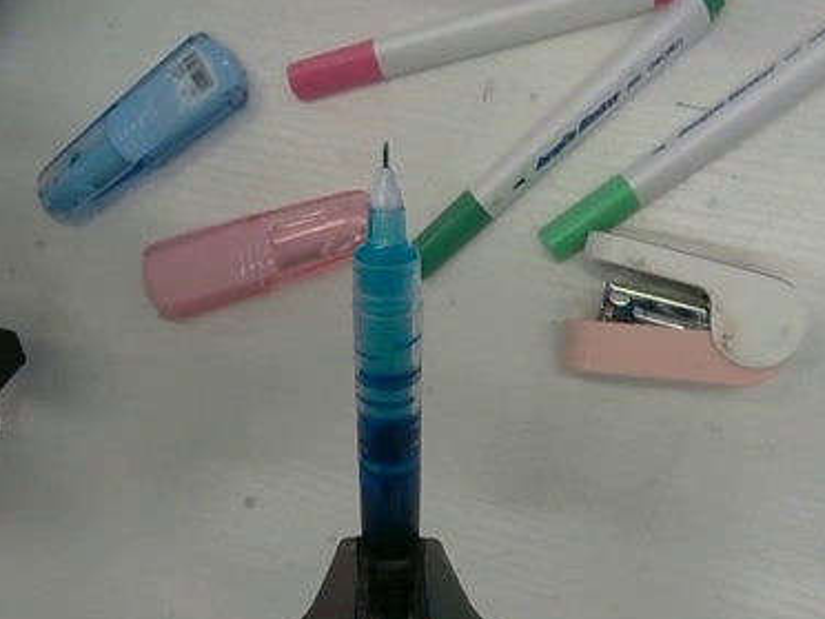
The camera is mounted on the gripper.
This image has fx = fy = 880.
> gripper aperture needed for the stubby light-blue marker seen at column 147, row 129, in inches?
1.0 in
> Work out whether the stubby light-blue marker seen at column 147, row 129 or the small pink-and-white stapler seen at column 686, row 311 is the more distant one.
The stubby light-blue marker
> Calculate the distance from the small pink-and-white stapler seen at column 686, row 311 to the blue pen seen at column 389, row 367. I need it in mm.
156 mm
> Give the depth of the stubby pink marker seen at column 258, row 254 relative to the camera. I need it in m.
0.287 m
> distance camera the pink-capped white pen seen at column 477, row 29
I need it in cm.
27.0 cm
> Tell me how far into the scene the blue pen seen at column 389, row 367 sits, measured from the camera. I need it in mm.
122 mm
